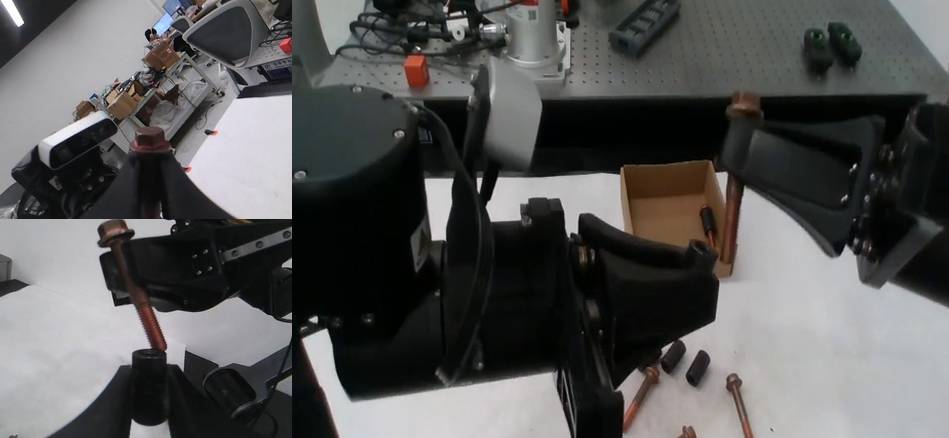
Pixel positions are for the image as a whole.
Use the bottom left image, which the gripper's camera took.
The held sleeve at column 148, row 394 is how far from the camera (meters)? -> roughly 0.099 meters
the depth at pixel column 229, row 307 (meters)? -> roughly 0.623 meters
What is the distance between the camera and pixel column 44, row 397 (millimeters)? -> roughly 419 millimeters
